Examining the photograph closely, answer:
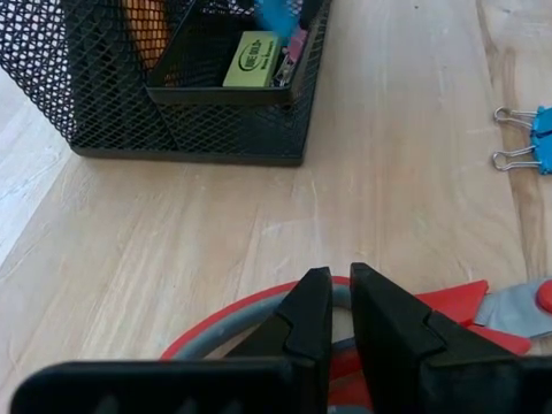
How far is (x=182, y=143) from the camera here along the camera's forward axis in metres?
0.16

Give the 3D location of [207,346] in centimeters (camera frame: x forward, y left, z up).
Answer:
(11.7, 2.1, -4.4)

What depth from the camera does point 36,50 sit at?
145 mm

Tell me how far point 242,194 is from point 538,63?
151 mm

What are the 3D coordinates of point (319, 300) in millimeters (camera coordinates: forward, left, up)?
(80, -9, -20)

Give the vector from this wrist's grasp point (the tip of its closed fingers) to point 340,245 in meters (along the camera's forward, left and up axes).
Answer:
(0.025, -0.005, 0.006)

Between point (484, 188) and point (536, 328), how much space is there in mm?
54

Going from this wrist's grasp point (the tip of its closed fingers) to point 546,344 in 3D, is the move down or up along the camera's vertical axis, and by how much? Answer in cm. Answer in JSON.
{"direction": "down", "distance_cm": 2.1}

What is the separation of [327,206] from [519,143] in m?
0.08

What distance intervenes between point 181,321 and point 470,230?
0.348ft

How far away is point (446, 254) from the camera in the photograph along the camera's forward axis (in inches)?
4.92

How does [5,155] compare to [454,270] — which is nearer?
[454,270]

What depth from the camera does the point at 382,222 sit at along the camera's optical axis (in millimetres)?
136

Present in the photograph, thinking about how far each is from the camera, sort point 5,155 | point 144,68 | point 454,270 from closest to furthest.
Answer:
point 454,270, point 144,68, point 5,155

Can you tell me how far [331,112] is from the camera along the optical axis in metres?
0.17

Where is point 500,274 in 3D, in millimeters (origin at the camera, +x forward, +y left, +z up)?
(118, -75, -22)

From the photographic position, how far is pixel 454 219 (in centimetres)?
13.1

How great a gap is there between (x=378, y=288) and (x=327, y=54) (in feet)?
0.48

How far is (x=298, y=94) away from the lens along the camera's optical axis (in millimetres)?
142

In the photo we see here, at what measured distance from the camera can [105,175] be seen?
17.0cm

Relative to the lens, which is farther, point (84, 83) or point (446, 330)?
point (84, 83)

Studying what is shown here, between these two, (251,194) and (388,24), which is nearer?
(251,194)

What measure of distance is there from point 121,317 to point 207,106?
0.08m

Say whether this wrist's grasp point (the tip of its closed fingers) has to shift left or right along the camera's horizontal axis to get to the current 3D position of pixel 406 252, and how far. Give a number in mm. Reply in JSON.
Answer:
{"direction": "right", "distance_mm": 28}

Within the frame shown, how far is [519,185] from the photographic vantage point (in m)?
0.13

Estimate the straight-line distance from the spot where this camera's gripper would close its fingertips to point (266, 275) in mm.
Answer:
32

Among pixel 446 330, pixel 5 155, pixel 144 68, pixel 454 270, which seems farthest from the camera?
pixel 5 155
